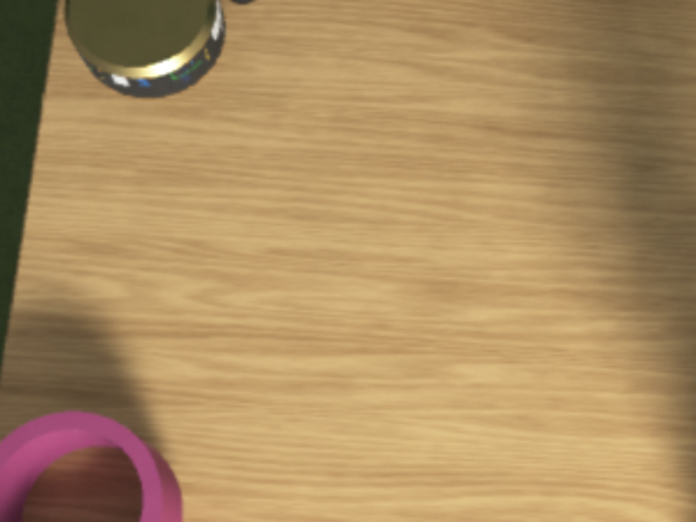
Question: How far do you reckon pixel 147,5 is from pixel 17,455? Answer in centimeters. A rough figure will do. Write numbers in words.
Answer: Twenty-six centimetres

Question: How distant is pixel 126,94 from pixel 164,506? Answer in centimeters. A rough figure will do. Write numbers in words.
Answer: Twenty-five centimetres

Question: Judging from the image, how far is pixel 254,171 from pixel 171,57? Answer in centimeters. A rough figure will do. Write numbers in words.
Answer: Eight centimetres

